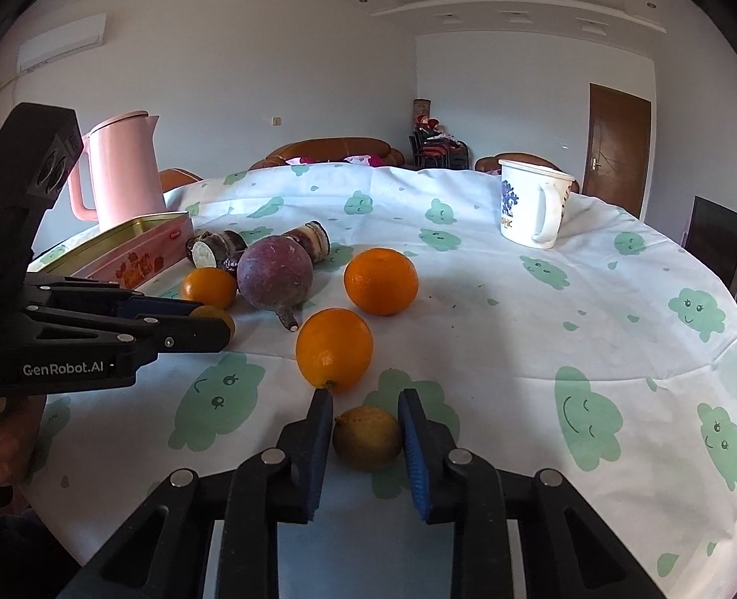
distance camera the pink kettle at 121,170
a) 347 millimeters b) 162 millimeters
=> a)
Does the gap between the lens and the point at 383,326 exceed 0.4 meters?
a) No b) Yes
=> a)
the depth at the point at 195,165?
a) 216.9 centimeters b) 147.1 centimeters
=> a)
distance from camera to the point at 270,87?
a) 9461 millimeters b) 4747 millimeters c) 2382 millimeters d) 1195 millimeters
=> c)
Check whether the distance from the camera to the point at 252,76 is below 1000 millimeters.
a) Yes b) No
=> b)
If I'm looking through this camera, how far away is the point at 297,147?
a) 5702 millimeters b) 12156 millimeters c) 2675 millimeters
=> c)
